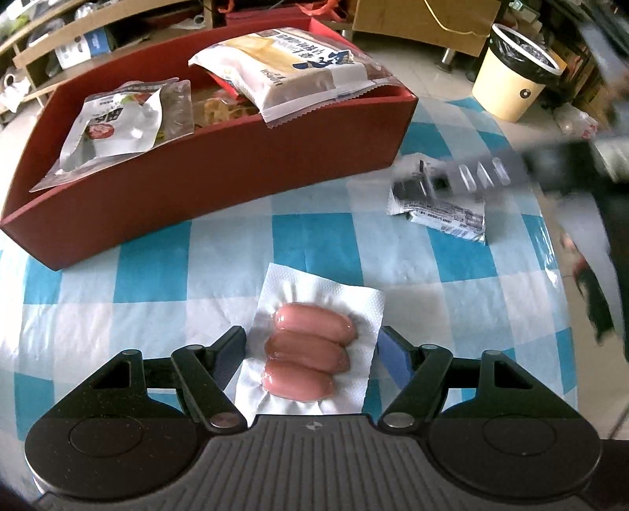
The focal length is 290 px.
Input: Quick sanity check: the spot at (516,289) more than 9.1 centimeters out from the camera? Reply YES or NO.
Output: YES
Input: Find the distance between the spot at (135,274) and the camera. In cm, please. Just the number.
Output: 17
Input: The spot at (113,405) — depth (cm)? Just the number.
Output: 6
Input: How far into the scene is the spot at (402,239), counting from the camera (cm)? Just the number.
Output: 20
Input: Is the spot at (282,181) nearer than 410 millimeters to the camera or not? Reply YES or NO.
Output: YES
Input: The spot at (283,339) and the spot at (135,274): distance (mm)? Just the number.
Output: 111
